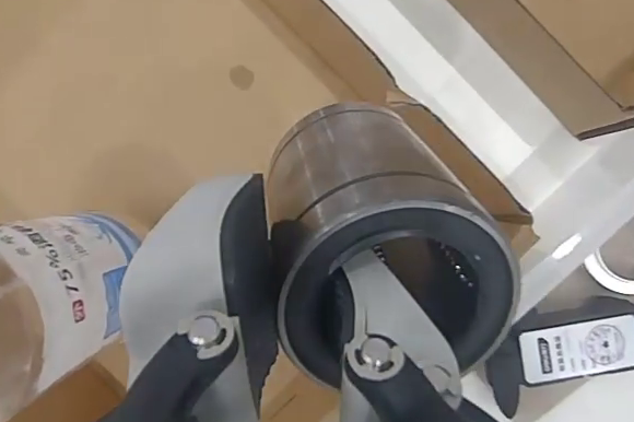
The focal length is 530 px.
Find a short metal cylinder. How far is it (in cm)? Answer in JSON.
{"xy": [352, 182], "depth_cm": 12.0}
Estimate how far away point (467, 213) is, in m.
0.11
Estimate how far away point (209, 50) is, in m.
0.27
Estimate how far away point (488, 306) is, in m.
0.12
